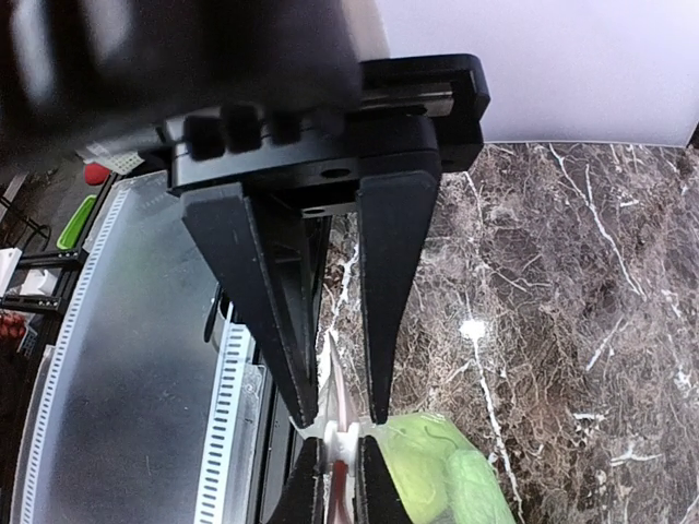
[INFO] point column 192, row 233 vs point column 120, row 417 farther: point column 120, row 417
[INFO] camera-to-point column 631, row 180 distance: 451 mm
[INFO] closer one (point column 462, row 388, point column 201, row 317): point column 462, row 388
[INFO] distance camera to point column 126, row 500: 375 mm
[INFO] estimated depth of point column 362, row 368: 413 mm
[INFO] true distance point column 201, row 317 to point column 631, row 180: 682 mm
